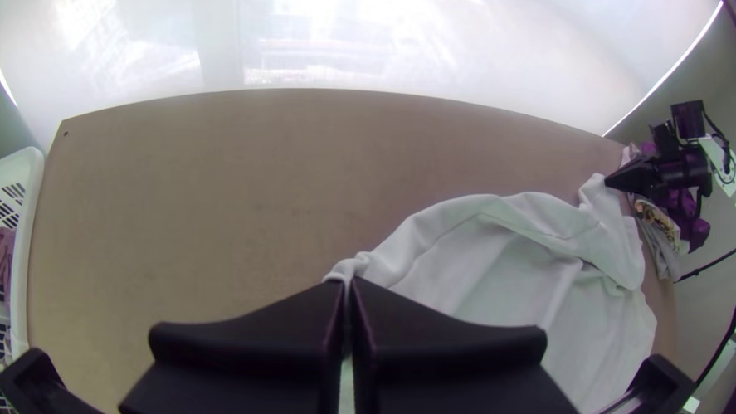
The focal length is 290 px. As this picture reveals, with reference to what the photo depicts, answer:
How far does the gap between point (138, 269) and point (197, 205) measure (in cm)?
7.5

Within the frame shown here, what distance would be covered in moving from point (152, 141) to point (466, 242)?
0.304 meters

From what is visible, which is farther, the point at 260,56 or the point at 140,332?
the point at 260,56

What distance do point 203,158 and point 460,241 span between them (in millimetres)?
232

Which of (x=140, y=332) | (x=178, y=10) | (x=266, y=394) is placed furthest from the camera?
(x=178, y=10)

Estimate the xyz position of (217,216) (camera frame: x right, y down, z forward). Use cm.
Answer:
(-11.9, 0.8, 20.6)

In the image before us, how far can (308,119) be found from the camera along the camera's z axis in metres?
0.267

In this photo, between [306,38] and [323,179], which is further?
[306,38]

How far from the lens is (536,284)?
24.8 cm

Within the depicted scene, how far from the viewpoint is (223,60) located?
286 mm

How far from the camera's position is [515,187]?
306 millimetres

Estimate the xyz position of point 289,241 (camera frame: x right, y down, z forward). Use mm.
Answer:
(-61, 26, 214)

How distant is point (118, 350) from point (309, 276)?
0.175 meters

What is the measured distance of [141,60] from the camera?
0.809ft

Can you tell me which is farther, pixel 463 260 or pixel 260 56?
pixel 260 56

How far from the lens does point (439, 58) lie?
0.353 metres

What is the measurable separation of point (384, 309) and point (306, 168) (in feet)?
0.642

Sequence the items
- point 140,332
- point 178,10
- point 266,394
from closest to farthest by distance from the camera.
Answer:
point 266,394, point 140,332, point 178,10

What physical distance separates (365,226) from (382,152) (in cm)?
8.0

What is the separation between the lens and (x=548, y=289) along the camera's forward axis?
24.9 cm

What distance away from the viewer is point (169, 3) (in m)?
0.217

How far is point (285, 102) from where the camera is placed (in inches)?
10.61

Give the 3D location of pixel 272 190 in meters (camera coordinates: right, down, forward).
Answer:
(-0.079, -0.014, 0.228)
